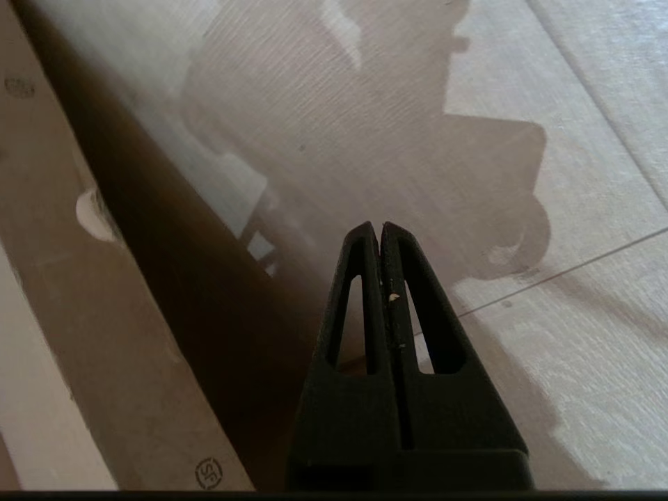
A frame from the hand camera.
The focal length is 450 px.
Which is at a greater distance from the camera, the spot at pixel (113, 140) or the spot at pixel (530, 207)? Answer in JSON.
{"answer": "spot at pixel (113, 140)"}
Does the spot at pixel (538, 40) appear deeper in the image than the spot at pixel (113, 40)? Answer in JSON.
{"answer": false}
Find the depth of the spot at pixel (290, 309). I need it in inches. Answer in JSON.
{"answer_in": 10.9}
